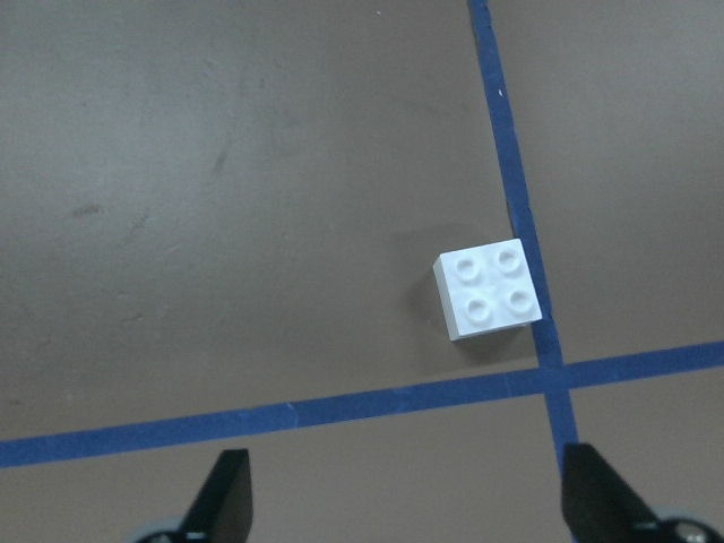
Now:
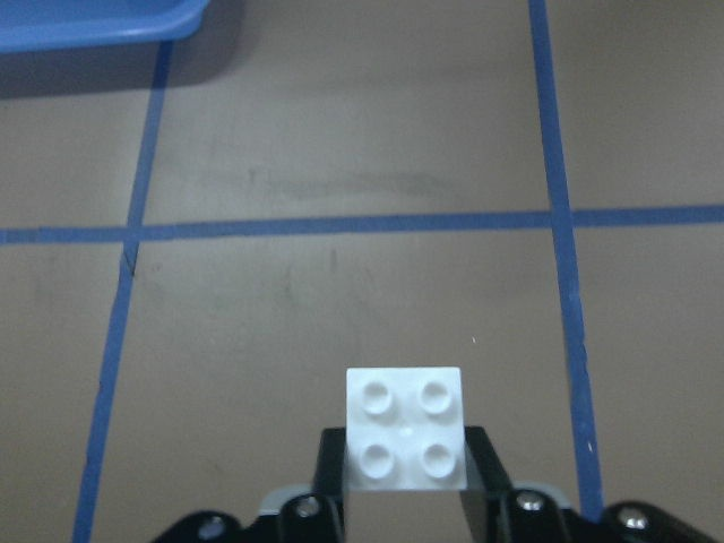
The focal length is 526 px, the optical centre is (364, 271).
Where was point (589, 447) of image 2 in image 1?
[500, 96]
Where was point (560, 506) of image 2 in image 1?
on the gripper
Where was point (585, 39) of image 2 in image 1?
out of view
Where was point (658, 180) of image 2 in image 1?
out of view
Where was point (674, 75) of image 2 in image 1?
out of view
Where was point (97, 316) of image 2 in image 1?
out of view
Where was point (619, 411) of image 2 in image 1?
[524, 61]
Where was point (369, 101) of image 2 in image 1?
out of view
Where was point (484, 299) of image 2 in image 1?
out of view
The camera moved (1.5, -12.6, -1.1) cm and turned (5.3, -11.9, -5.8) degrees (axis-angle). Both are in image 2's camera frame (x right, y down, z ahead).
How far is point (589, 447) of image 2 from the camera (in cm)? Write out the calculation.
Same point in image 1: (500, 96)
Lens distortion: small
With the camera's turn undone = (500, 96) rotated by (-5.3, 11.9, 5.8) degrees = (636, 158)
Parallax in y = 158 - 447 = -289 px
Pixels from centre = 158 - 271 = -113 px
Depth = (focal length · move down - pixels from centre · move ahead) / parallax = (526 · (-12.6) - (-113) · (-1.1)) / (-289) = (-6627.6 - 124.3) / (-289) = -6751.9 / (-289) = 23.4 cm
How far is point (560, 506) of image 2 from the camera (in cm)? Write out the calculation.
Same point in image 1: it moves with the camera, so can't triangulate
Depth ≈ 11.2 cm
